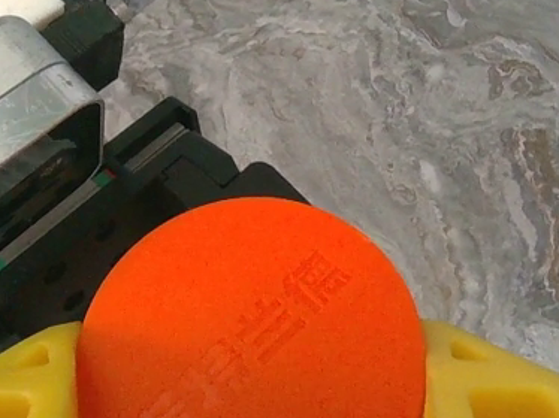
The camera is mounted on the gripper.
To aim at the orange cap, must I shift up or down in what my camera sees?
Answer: Up.
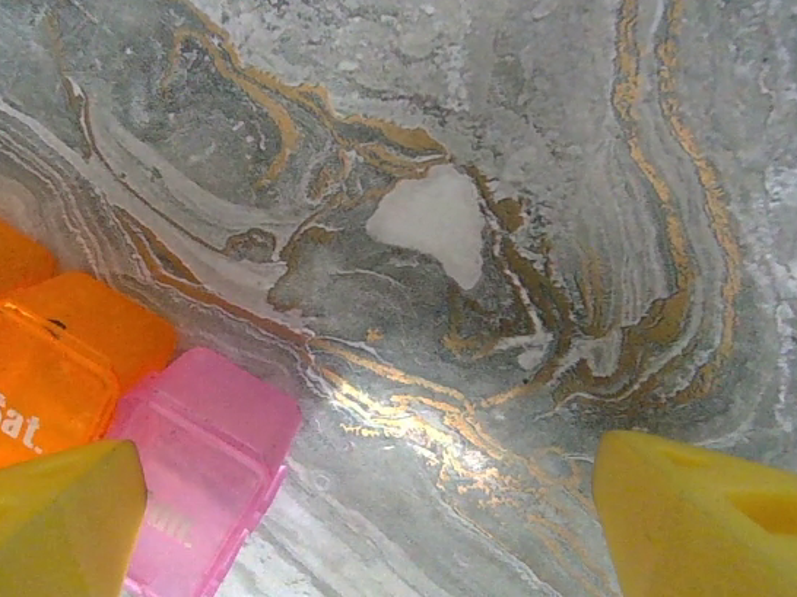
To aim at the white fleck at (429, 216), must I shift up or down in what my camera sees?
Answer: Up.
